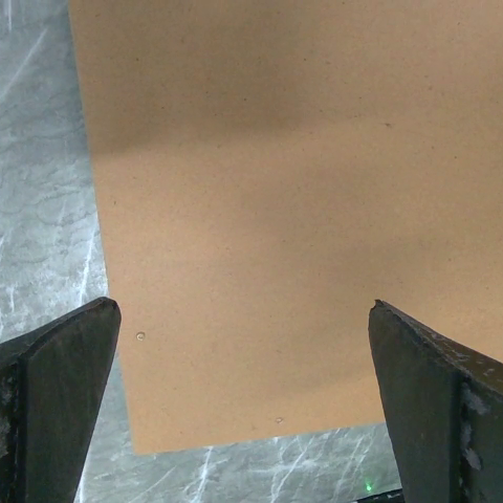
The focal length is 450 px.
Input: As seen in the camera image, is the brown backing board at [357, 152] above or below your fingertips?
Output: above
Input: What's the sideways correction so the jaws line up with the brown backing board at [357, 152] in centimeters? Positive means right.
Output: 5.7
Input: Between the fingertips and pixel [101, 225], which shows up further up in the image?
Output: pixel [101, 225]
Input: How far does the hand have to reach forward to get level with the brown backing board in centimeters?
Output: 11.3
